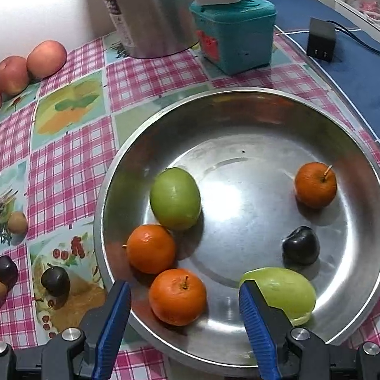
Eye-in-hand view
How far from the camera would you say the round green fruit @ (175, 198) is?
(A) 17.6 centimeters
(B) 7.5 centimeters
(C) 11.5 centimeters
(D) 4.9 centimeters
A
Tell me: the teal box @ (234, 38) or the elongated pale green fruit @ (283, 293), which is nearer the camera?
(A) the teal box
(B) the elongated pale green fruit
B
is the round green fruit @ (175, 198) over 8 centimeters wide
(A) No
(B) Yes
A
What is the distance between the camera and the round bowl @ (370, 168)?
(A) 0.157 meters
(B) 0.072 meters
A
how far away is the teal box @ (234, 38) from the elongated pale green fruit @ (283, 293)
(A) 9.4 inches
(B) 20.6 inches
A
